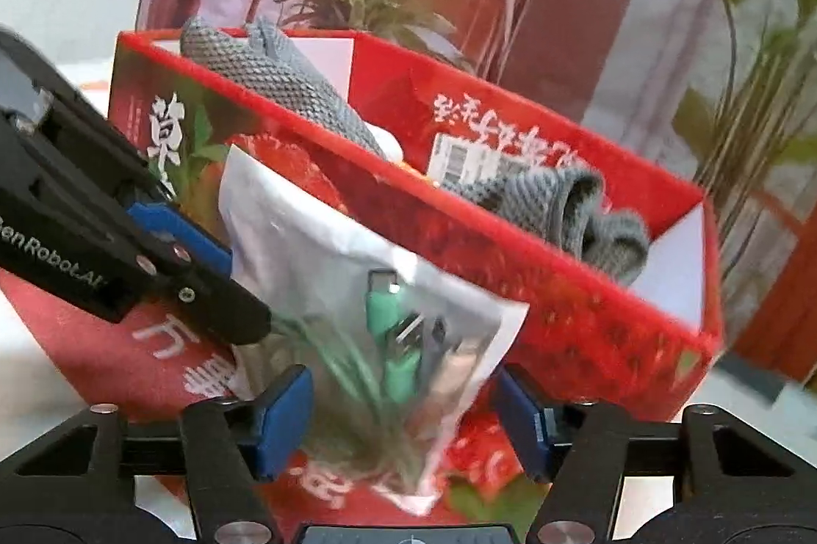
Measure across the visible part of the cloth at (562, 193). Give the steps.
Physical span ≈ 2.8 cm
Opposite edges: (539, 237), (578, 166)
Apparent span = sqrt((578 - 539)^2 + (237 - 166)^2) = 81 px
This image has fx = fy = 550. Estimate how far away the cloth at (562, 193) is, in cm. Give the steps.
Distance from the camera = focal length * physical span / apparent span = 550 * 2.8 / 81 = 19.0 cm
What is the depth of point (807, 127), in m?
0.476
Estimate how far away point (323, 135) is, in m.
0.205
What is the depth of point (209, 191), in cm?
24.4
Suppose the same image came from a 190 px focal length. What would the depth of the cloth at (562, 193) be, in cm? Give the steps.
Distance from the camera = focal length * physical span / apparent span = 190 * 2.8 / 81 = 6.6 cm
